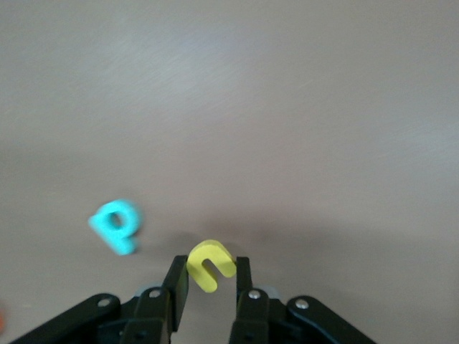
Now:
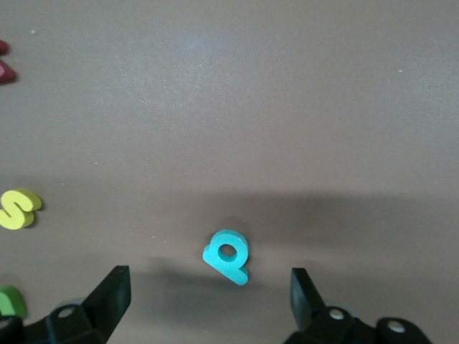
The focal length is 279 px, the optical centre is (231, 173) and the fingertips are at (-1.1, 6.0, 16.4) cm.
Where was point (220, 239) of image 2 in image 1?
[112, 207]
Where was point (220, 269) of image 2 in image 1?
[104, 236]
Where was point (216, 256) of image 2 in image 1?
[103, 222]
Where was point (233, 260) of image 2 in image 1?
[119, 229]
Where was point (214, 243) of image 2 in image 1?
[106, 209]
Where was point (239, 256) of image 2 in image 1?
[127, 227]
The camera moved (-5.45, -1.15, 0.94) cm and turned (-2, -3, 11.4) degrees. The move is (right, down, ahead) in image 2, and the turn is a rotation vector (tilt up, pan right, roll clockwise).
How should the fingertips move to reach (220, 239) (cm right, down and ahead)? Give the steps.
Match in image 1: (112, 207)
Lens distortion: small
Corrected for the turn = (112, 207) rotated by (2, 3, -11.4) degrees = (137, 217)
Parallax in x = 137 − 220 = -83 px
Pixels from centre = 137 − 231 = -94 px
Depth = (focal length × move right − pixels from centre × move ahead) ÷ parallax = (279 × (-5.45) − (-94) × 0.94) ÷ (-83) = (-1520.55 − (-88.36)) ÷ (-83) = -1432.19 ÷ (-83) = 17.3 cm
Right of the camera = (x − centre x) × depth ÷ focal length = (220 − 231) × 17.3 ÷ 279 = -0.7 cm
Down from the camera = (y − centre y) × depth ÷ focal length = (239 − 173) × 17.3 ÷ 279 = 4.1 cm
From the fingertips = (right, down, depth) − fingertips = (-0.7, 4.1, 17.3) − (-1.1, 6.0, 16.4) = (0.4, -1.9, 0.9) cm
Would closing now pinch that exact spot? maybe
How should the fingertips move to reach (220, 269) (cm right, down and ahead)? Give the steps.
Match in image 1: (104, 236)
Lens distortion: small
Corrected for the turn = (104, 236) rotated by (2, 3, -11.4) degrees = (136, 246)
Parallax in x = 136 − 220 = -84 px
Pixels from centre = 136 − 231 = -95 px
Depth = (focal length × move right − pixels from centre × move ahead) ÷ parallax = (279 × (-5.45) − (-95) × 0.94) ÷ (-84) = (-1520.55 − (-89.3)) ÷ (-84) = -1431.25 ÷ (-84) = 17.0 cm
Right of the camera = (x − centre x) × depth ÷ focal length = (220 − 231) × 17.0 ÷ 279 = -0.7 cm
Down from the camera = (y − centre y) × depth ÷ focal length = (269 − 173) × 17.0 ÷ 279 = 5.8 cm
From the fingertips = (right, down, depth) − fingertips = (-0.7, 5.8, 17.0) − (-1.1, 6.0, 16.4) = (0.4, -0.2, 0.6) cm
Would closing now pinch that exact spot? maybe
